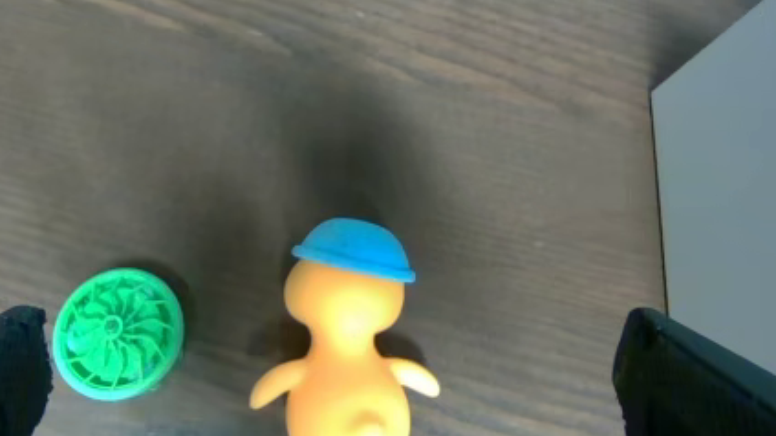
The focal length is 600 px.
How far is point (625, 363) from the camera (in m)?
0.097
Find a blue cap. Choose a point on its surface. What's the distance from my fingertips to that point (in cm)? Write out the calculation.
Where the fingertips would meet: at (318, 340), depth ≈ 9.5 cm
Blue cap: at (354, 246), depth ≈ 24.9 cm
Forward = object depth - fingertip depth = 24.9 - 9.5 = 15.4 cm
Right of the fingertips ≈ 1.4 cm
Down from the fingertips ≈ 1.5 cm
Distance = sqrt(forward^2 + right^2 + down^2) = sqrt(15.4^2 + 1.4^2 + 1.5^2) = 15.5 cm
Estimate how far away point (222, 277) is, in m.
0.283
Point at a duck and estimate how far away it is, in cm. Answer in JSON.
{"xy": [343, 383], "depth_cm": 22.8}
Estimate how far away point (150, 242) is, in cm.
28.6
